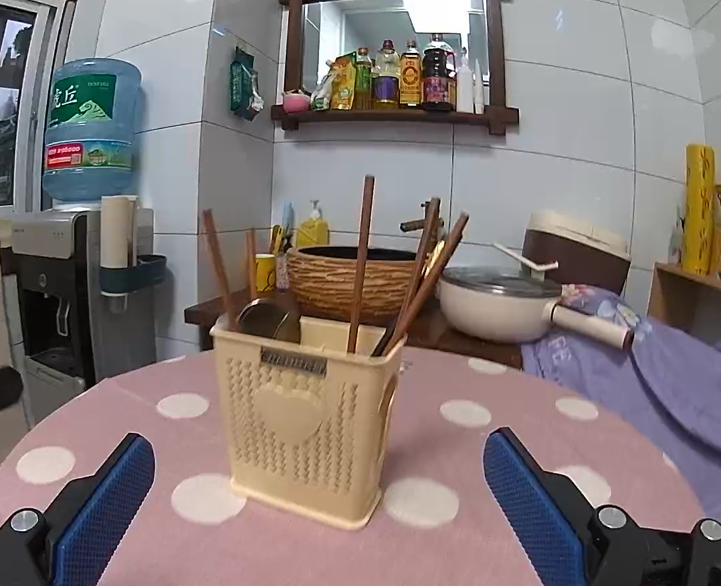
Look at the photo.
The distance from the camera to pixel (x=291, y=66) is 122.9 cm.
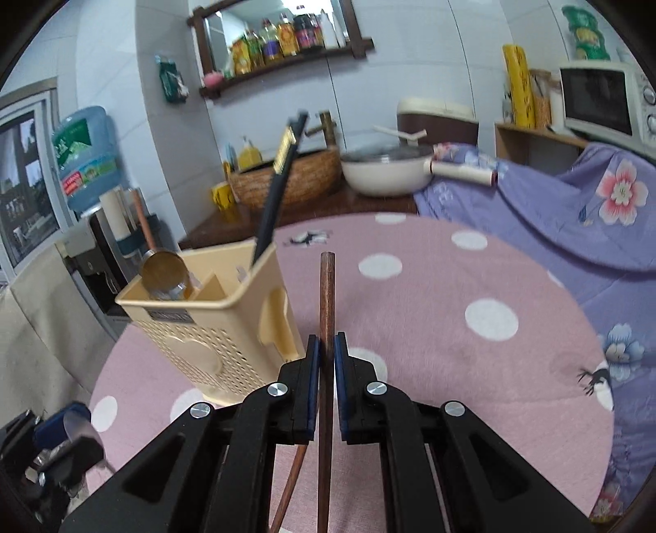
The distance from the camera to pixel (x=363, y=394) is 8.0 cm.
